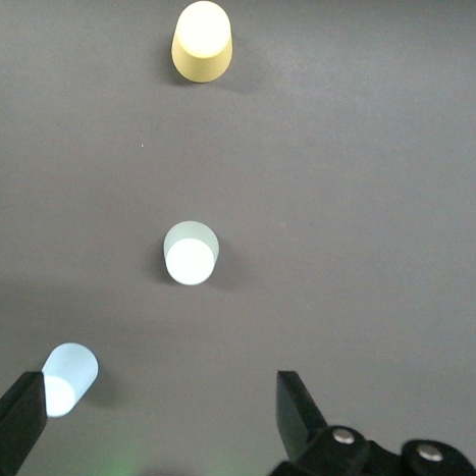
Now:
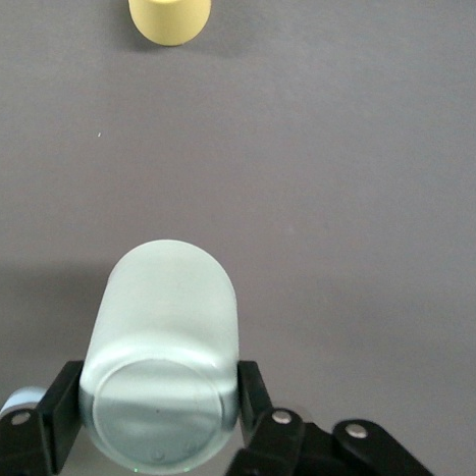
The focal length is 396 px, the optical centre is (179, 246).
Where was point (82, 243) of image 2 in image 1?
[122, 227]
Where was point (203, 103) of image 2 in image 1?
[222, 126]
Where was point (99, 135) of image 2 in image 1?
[142, 145]
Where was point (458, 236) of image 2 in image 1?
[410, 237]
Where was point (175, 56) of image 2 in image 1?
[203, 90]
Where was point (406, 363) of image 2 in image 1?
[368, 334]
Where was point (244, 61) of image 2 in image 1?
[254, 97]
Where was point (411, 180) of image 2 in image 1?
[376, 192]
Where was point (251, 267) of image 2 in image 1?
[251, 253]
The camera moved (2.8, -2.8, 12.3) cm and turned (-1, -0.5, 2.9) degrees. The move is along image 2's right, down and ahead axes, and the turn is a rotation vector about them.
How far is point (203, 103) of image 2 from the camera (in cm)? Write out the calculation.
Same point in image 1: (222, 126)
Lens distortion: small
With the camera's turn undone = (222, 126) rotated by (1, 0.5, -2.9) degrees = (219, 116)
Shift in x = 219 - 203 = 16 px
Pixels from centre = 219 - 179 = 40 px
Depth = (focal length * move right - pixels from centre * move ahead) / shift = (396 * 2.8 - 40 * 12.3) / 16 = (1108.8 - 492) / 16 = 616.8 / 16 = 38.5 cm
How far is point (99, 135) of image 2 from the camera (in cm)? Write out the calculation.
Same point in image 1: (142, 145)
Lens distortion: small
With the camera's turn undone = (142, 145) rotated by (1, 0.5, -2.9) degrees = (140, 140)
Shift in x = 140 - 99 = 41 px
Pixels from centre = 140 - 179 = -39 px
Depth = (focal length * move right - pixels from centre * move ahead) / shift = (396 * 2.8 - (-39) * 12.3) / 41 = (1108.8 - (-479.7)) / 41 = 1588.5 / 41 = 38.7 cm
